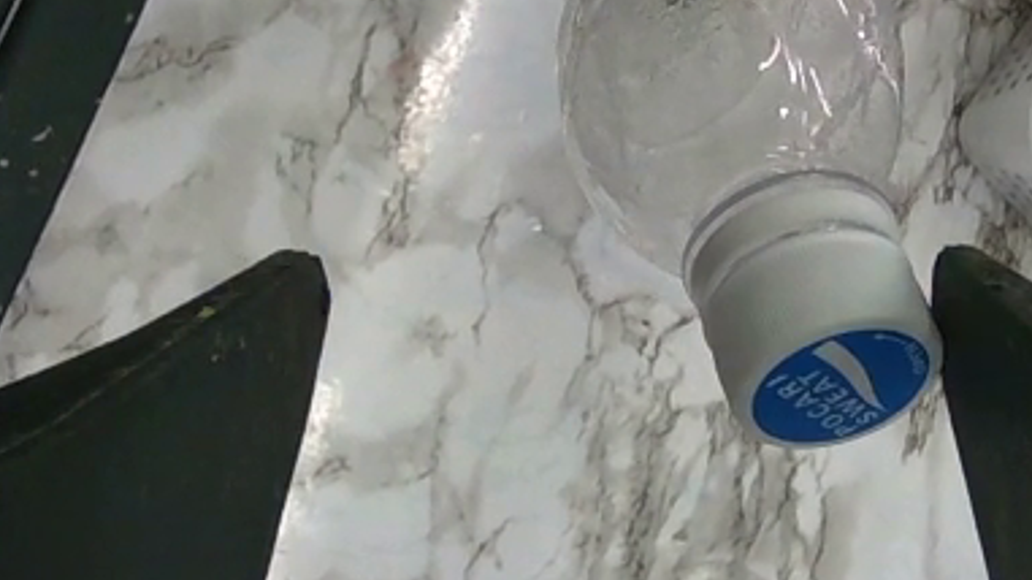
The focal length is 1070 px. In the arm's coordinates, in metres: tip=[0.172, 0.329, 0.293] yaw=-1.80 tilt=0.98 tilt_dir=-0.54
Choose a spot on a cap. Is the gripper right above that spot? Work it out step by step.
Cap: at (816, 326)
Spot straight below the gripper: (339, 220)
Offset right in the picture ≈ 0.017 m
Offset up in the picture ≈ -0.006 m
Picture right, in the arm's axes = (cos(yaw), sin(yaw)) = (cos(-1.80), sin(-1.80)) = (-0.227, -0.974)
Picture up, in the arm's axes = (-sin(yaw), cos(yaw)) = (0.974, -0.227)
Move = offset right × picture right + offset up × picture up = 0.017 × (-0.227, -0.974) + (-0.006) × (0.974, -0.227) = (-0.010, -0.015) m
New position = tip + move = (0.172, 0.329) + (-0.010, -0.015) = (0.162, 0.314) m
Length of the move = √((-0.010)² + (-0.015)²) = 0.018 m
Lined up (within 0.02 m)? 0.018 < 0.02, so yes
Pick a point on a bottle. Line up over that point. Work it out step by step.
Bottle: at (732, 69)
Spot straight below the gripper: (339, 220)
Offset right in the picture ≈ 0.021 m
Offset up in the picture ≈ 0.030 m
Picture right, in the arm's axes = (cos(yaw), sin(yaw)) = (cos(-1.80), sin(-1.80)) = (-0.227, -0.974)
Picture up, in the arm's axes = (-sin(yaw), cos(yaw)) = (0.974, -0.227)
Move = offset right × picture right + offset up × picture up = 0.021 × (-0.227, -0.974) + 0.030 × (0.974, -0.227) = (0.024, -0.027) m
New position = tip + move = (0.172, 0.329) + (0.024, -0.027) = (0.196, 0.302) m
Length of the move = √(0.024² + (-0.027)²) = 0.036 m
Lined up before moving (within 0.02 m)? 0.036 ≥ 0.02, so no
